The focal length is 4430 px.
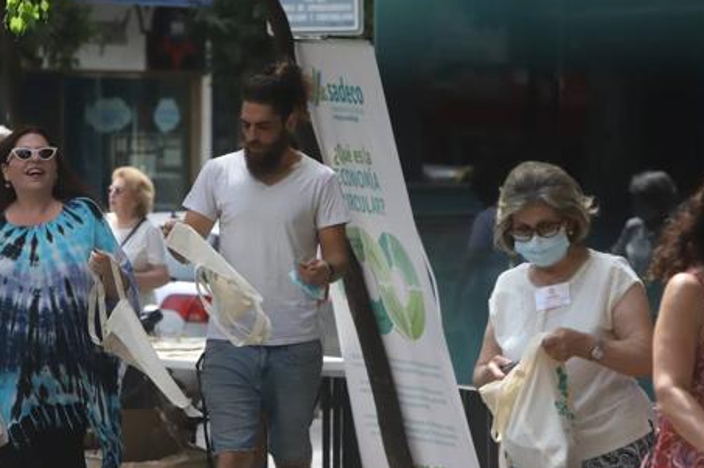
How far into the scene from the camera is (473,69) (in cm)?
2109

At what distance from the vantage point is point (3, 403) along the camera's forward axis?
1541 cm

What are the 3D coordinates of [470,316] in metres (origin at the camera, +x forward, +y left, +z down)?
(21.35, -0.57, 0.40)

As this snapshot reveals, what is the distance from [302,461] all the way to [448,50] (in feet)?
17.3

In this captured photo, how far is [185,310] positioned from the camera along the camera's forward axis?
32924 millimetres

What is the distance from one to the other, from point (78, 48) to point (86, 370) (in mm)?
37668

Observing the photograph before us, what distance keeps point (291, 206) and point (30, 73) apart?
4451cm

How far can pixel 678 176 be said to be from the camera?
65.9 ft

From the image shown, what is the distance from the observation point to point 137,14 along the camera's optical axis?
62.5 metres

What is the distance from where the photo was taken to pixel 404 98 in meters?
21.5

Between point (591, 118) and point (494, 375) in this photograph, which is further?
point (591, 118)

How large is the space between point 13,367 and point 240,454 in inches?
36.2

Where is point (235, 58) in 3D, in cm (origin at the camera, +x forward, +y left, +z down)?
(5050, 133, -200)

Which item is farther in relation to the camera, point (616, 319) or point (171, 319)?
point (171, 319)

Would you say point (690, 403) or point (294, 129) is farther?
point (294, 129)

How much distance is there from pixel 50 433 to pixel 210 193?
1.22m

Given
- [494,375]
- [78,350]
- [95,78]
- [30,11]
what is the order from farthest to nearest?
[95,78]
[30,11]
[78,350]
[494,375]

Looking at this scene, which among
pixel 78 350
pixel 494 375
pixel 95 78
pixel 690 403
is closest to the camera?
pixel 690 403

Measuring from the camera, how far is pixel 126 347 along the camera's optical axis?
1533 centimetres

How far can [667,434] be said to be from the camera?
10944 millimetres

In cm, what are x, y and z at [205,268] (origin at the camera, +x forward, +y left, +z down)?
(1535, 51, 12)

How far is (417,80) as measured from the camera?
70.1ft

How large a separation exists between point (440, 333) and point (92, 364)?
2.53 m
